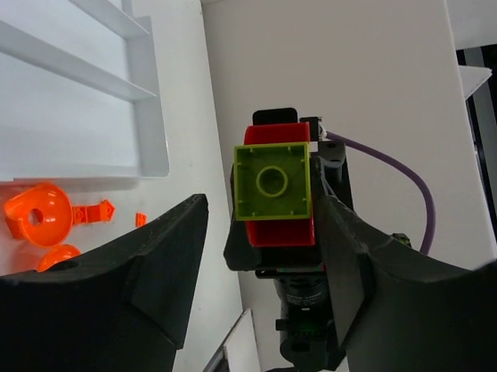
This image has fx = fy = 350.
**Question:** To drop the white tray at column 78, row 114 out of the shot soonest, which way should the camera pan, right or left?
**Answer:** Right.

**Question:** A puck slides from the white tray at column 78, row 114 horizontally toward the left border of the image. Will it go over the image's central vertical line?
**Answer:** No.

